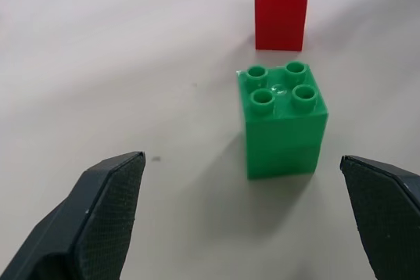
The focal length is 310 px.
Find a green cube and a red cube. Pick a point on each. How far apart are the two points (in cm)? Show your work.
Green cube: at (282, 120), depth ≈ 11.8 cm
Red cube: at (282, 8), depth ≈ 18.5 cm
Offset in the image plane ≈ 7.5 cm
Depth offset = 18.5 - 11.8 = 6.7 cm
Straight-line distance = √(offset in the image plane² + depth offset²) = √(7.5² + 6.7²) = 10.1 cm
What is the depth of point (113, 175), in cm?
7.6
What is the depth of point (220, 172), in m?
0.14
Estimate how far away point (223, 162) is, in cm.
14.6
